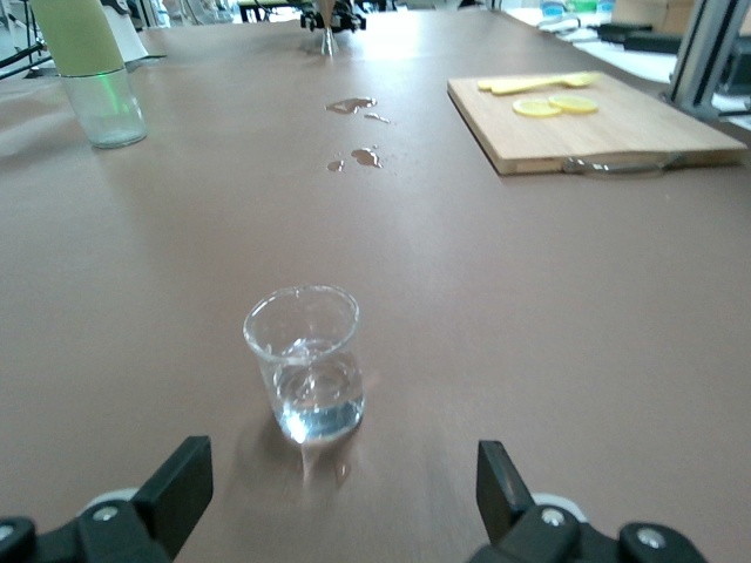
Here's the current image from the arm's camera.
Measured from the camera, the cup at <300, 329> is 0.268 metres away.
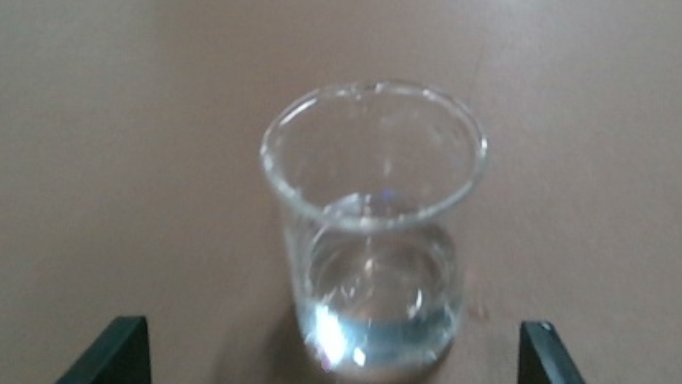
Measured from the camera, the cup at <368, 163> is 0.224 metres away.
